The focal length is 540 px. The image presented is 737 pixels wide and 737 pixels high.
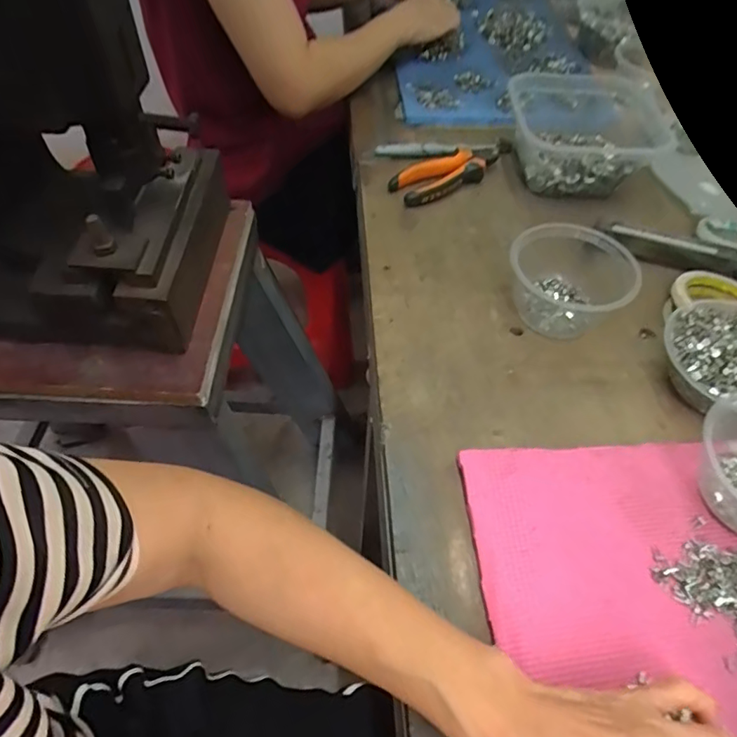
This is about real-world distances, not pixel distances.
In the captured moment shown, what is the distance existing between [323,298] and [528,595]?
0.871 metres

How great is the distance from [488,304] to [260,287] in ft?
1.159

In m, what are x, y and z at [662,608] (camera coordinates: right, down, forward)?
(0.197, 0.161, 0.361)

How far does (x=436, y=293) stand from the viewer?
54.4 cm

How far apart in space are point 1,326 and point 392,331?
0.373 metres

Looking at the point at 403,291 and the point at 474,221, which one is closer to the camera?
the point at 403,291

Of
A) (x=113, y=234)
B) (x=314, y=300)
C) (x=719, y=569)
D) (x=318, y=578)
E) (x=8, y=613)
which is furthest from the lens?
(x=314, y=300)

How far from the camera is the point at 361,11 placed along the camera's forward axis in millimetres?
938

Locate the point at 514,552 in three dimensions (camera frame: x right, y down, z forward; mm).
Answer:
(104, 130, 381)

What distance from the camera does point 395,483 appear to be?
421mm

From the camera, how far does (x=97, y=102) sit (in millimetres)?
393

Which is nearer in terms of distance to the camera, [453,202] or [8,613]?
[8,613]

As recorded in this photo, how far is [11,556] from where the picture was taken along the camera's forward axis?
0.719 feet

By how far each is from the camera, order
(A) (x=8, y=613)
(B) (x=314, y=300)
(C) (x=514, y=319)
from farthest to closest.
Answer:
1. (B) (x=314, y=300)
2. (C) (x=514, y=319)
3. (A) (x=8, y=613)

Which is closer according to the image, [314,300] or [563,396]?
[563,396]

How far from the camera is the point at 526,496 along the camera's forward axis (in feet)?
1.318

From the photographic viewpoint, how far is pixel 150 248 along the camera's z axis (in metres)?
0.472

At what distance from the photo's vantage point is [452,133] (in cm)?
72.0

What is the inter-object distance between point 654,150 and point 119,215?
1.946ft

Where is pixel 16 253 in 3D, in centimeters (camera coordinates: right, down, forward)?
(-36.0, -11.7, 55.1)

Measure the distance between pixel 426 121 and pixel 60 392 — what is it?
1.839 ft

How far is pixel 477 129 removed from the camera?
2.416 feet

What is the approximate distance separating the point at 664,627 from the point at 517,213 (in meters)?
0.443
